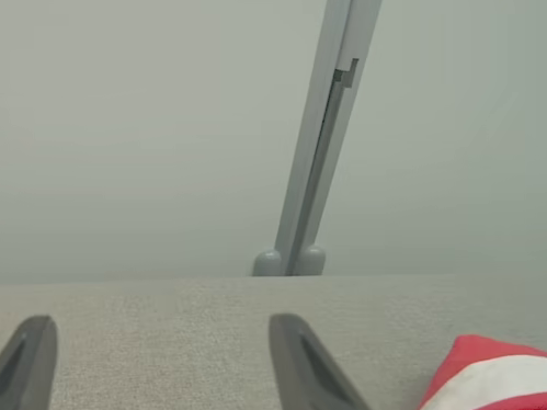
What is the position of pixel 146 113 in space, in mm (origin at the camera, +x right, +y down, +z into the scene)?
(-152, -110, 653)

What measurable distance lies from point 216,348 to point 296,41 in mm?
435

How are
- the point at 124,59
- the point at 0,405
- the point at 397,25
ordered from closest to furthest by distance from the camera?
the point at 0,405
the point at 124,59
the point at 397,25

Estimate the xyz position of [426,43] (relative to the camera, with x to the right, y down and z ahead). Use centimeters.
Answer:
(18.6, -19.7, 75.1)

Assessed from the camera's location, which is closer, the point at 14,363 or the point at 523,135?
the point at 14,363

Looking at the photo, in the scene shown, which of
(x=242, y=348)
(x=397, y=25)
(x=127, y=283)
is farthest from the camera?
(x=397, y=25)

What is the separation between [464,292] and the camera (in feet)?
1.682

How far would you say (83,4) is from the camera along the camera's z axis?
0.584 m

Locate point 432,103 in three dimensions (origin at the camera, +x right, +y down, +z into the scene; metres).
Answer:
(0.206, -0.130, 0.791)

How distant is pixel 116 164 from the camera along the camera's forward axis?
0.666 metres

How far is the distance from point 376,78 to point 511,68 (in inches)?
7.41

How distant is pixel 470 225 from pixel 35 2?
2.275 ft

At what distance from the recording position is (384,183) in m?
0.824

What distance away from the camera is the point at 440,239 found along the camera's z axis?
90.3cm

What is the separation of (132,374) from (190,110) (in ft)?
1.364

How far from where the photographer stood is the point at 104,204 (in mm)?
680

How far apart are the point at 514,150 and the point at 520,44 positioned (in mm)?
152

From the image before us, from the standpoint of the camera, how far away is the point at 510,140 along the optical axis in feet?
2.808

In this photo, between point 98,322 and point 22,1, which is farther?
point 22,1

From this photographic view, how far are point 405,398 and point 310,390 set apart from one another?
28.7 centimetres

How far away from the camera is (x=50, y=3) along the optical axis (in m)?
0.571

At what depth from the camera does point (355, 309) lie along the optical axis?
447 mm

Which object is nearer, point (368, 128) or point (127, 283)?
point (127, 283)
